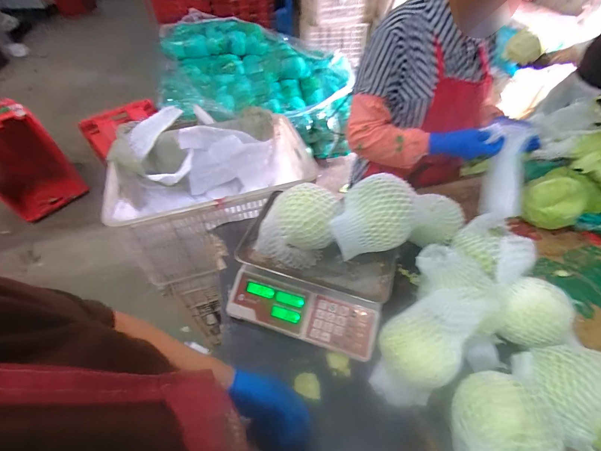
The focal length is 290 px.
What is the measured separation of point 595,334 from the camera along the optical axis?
614mm

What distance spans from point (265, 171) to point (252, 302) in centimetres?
65.9

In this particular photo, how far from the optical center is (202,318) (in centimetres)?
115.9

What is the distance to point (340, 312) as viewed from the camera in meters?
0.591

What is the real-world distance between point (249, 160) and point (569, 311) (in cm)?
99.0

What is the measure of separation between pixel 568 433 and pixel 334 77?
7.572 ft

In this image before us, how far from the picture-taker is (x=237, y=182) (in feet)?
3.709

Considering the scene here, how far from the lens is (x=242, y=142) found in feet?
3.561

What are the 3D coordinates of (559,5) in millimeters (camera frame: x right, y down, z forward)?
(1658, -1408, 1892)

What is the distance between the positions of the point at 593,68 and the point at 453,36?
72.8 cm

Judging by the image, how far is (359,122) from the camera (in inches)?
30.37

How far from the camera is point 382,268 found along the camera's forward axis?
0.610 metres

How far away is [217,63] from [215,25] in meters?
0.424

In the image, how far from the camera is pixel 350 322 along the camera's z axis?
1.916 ft

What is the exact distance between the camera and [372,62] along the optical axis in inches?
27.84

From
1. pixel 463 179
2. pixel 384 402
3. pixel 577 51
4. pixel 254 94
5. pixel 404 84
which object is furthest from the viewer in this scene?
pixel 254 94

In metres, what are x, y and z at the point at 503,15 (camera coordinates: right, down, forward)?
(0.449, -0.465, 0.653)

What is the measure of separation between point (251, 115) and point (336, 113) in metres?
0.948

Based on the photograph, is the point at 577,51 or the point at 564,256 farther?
the point at 577,51

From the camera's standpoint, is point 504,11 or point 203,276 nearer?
point 504,11

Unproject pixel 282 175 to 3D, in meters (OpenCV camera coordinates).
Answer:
(-0.070, -0.200, 1.178)

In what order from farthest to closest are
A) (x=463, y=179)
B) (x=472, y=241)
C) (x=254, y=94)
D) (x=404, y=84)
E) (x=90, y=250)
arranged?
(x=254, y=94)
(x=90, y=250)
(x=463, y=179)
(x=404, y=84)
(x=472, y=241)
